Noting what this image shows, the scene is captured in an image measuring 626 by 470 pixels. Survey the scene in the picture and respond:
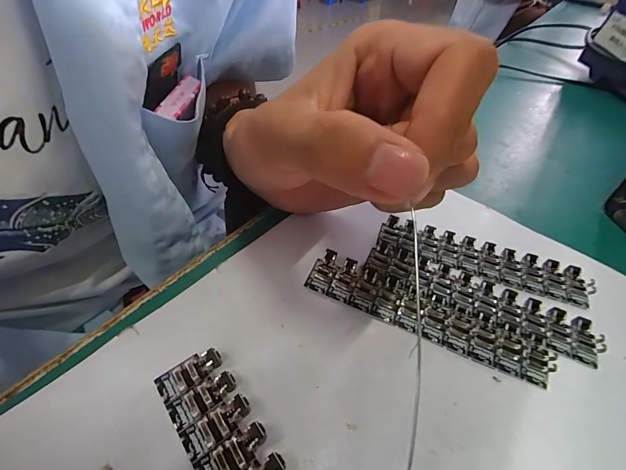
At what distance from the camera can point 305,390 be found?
137mm

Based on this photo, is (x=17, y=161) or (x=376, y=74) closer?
(x=376, y=74)

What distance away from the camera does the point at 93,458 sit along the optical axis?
0.368 ft

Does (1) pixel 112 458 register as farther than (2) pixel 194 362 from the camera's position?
No

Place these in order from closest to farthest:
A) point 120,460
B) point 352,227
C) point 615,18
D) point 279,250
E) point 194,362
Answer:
point 120,460 → point 194,362 → point 279,250 → point 352,227 → point 615,18

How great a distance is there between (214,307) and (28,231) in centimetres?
12.0

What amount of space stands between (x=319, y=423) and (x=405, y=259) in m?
0.093

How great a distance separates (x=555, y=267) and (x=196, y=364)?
0.188m

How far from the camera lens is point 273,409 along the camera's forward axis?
0.424 ft

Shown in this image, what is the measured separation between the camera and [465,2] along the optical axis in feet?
4.769

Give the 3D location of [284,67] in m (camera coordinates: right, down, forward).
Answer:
(-0.027, -0.155, 0.326)

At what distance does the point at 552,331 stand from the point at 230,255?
0.159 metres

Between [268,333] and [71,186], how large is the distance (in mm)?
141

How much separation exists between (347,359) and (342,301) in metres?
0.028

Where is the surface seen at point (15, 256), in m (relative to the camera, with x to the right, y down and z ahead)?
(-0.166, 0.012, 0.196)

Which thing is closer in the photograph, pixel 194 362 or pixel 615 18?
pixel 194 362

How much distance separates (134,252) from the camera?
208 millimetres

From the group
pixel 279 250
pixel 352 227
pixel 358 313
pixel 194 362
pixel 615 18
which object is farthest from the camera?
pixel 615 18

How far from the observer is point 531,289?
18.3 centimetres

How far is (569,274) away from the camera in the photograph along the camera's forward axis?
0.617ft

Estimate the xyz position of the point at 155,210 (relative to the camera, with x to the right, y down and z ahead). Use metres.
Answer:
(-0.084, -0.013, 0.188)

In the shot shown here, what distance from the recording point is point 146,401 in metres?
0.126

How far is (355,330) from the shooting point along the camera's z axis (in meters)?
0.158
